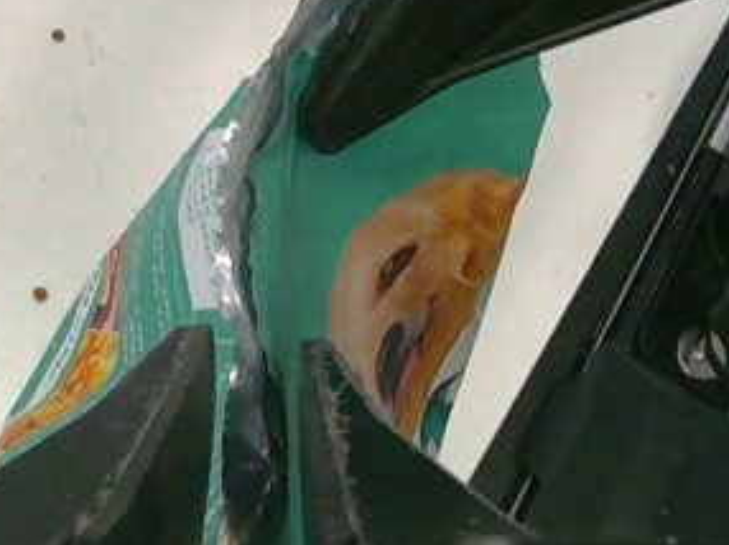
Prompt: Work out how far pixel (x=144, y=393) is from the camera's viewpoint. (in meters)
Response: 0.113 meters

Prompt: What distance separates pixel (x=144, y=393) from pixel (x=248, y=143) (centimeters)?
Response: 5.7 centimeters

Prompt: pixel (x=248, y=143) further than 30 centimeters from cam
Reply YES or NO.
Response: NO

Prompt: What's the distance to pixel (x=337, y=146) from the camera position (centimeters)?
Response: 17.6 centimeters

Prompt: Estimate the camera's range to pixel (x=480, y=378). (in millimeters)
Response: 543 millimeters

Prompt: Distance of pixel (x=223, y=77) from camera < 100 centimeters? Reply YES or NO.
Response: YES

